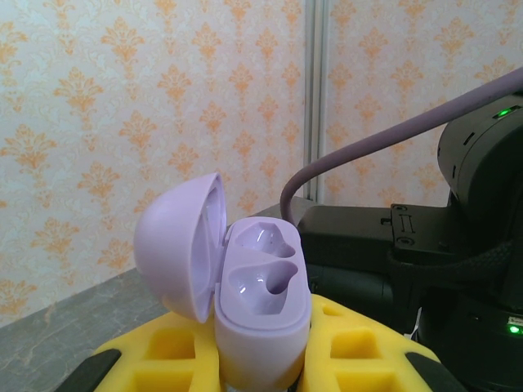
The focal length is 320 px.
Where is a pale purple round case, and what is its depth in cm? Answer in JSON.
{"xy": [251, 265], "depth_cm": 7.6}
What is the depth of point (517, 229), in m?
0.110
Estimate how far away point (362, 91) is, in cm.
66.7
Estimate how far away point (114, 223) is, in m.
0.496
